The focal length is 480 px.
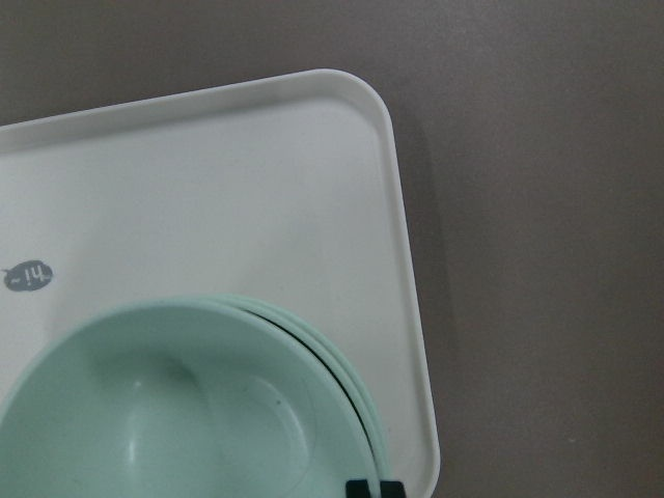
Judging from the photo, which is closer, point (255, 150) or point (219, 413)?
point (219, 413)

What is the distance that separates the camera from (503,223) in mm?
233

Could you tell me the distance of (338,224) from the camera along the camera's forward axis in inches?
9.46

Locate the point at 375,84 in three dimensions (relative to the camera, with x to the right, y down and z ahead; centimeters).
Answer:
(2.1, -8.3, 24.4)

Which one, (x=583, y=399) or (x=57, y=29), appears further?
(x=57, y=29)

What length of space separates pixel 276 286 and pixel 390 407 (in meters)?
0.081

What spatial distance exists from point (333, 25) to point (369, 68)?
0.030 metres

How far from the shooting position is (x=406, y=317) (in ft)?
0.764

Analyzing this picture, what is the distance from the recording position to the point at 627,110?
9.05 inches

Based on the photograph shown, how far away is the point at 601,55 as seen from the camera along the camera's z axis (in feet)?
0.763

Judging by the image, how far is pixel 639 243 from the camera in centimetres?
22.6

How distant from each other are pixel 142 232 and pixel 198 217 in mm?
31

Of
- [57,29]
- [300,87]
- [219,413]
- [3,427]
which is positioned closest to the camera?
[3,427]

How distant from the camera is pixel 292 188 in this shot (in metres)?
0.244

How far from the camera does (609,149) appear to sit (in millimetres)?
230

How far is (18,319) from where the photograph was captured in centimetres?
25.7

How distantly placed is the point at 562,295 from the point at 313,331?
4.74 inches

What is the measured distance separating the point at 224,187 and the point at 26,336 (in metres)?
0.134

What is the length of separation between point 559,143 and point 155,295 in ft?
0.710

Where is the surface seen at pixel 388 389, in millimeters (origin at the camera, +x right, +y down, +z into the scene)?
(27, 69, 232)

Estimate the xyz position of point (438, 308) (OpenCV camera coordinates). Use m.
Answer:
(0.051, 0.030, 0.234)

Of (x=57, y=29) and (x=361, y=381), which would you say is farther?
(x=57, y=29)

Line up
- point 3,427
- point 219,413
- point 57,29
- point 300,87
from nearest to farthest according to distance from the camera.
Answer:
point 3,427 < point 219,413 < point 300,87 < point 57,29
